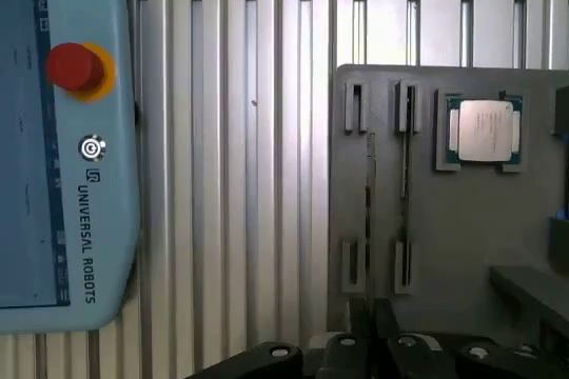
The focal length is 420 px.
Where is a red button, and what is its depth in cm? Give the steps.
Location: (74, 66)
Edge pixels: (75, 43), (75, 91)
Span in the image = 91 - 43 = 48 px
Real span ~ 2.9 cm
Depth = focal length * real span / span in the image = 420 * 2.9 / 48 = 25.4 cm
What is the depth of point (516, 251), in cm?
30.3
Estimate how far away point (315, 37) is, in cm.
30.6
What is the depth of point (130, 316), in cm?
31.1
